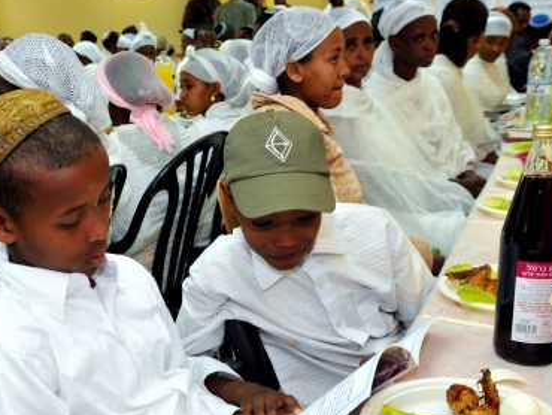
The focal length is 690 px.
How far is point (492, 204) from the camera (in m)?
1.954
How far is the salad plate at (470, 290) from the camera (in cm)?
136.6
